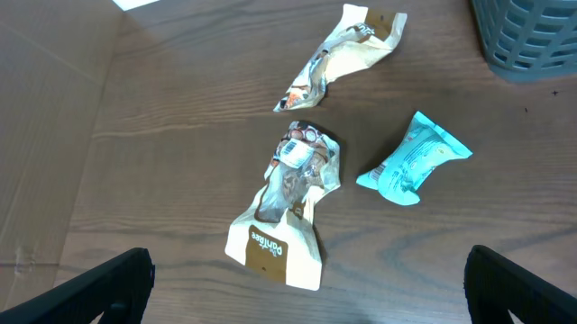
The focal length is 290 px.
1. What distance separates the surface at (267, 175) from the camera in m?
0.448 metres
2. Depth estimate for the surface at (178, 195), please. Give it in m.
0.499 metres
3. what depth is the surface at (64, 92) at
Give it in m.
0.576 metres
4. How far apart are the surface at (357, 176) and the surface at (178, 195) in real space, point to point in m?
0.300 metres
